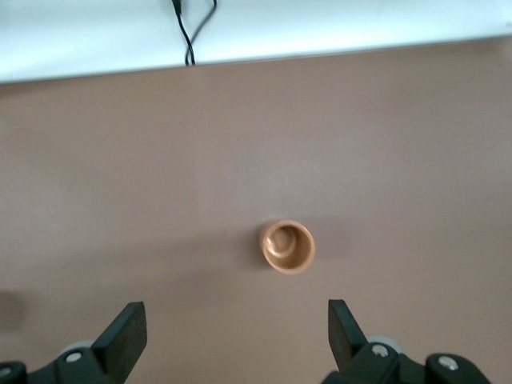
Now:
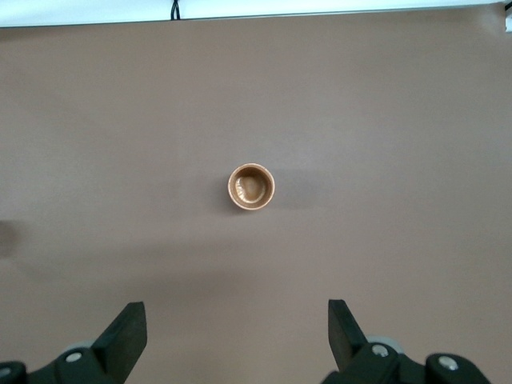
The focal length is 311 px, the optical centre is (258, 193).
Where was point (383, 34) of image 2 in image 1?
[408, 70]
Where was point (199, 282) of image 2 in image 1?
[229, 346]
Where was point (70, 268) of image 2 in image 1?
[85, 338]
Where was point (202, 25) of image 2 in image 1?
[219, 69]
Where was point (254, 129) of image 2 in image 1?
[280, 176]
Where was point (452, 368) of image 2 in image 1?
on the gripper
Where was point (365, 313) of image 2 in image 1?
hidden
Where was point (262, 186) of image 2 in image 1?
[293, 238]
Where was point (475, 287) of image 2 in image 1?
out of view
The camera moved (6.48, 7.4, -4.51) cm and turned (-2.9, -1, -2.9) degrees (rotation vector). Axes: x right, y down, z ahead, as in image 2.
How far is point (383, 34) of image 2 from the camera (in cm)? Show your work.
Match in image 1: (408, 70)
Lens distortion: small
Corrected for the turn = (408, 70) rotated by (2.9, 1, 2.9) degrees = (425, 58)
Parallax in x = 425 − 383 = 42 px
Pixels from centre = 425 − 258 = 167 px
Depth = (focal length × move right − pixels from centre × move ahead) / parallax = (311 × 6.48 − 167 × (-4.51)) / 42 = (2015.28 − (-753.17)) / 42 = 2768.45 / 42 = 65.9 cm
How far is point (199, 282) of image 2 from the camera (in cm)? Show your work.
Match in image 1: (229, 346)
Lens distortion: small
Corrected for the turn = (229, 346) rotated by (2.9, 1, 2.9) degrees = (228, 325)
Parallax in y = 325 − 282 = 43 px
Pixels from centre = 325 − 193 = 132 px
Depth = (focal length × move down − pixels from centre × move ahead) / parallax = (311 × 7.4 − 132 × (-4.51)) / 43 = (2301.4 − (-595.32)) / 43 = 2896.72 / 43 = 67.4 cm
